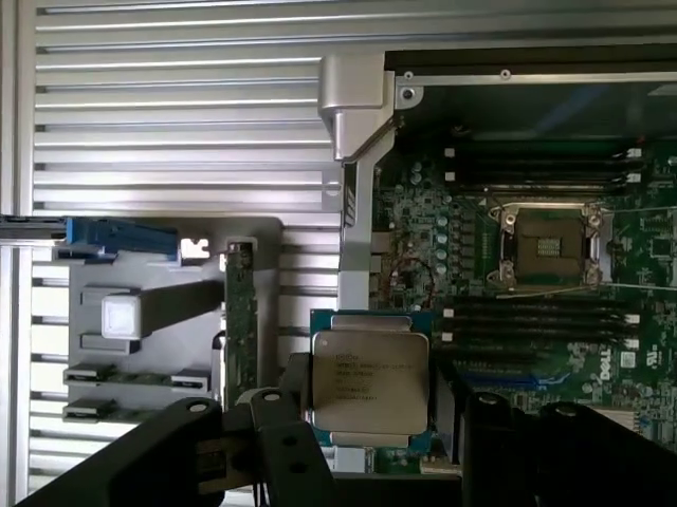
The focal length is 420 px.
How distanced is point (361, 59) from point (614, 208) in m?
0.27

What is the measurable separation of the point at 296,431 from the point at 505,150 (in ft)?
1.12

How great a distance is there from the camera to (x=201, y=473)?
94mm

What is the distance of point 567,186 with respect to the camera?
0.35 meters

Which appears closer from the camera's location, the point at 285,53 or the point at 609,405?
the point at 609,405

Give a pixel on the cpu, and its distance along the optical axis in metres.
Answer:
(370,386), 0.137 metres

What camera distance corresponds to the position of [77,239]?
0.816ft

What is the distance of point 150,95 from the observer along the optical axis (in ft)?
1.36

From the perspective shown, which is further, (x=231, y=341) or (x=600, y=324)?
(x=600, y=324)

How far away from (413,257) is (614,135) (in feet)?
0.62

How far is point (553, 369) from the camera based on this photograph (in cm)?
35.9

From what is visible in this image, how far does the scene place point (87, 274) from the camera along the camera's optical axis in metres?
0.41

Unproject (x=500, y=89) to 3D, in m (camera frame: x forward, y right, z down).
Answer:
(0.225, 0.089, -0.092)

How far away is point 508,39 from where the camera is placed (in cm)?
38.3

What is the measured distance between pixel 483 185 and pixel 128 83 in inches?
14.26

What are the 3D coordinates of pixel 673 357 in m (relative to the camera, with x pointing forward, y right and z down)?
(0.348, 0.284, 0.084)

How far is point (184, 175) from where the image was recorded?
1.353 feet
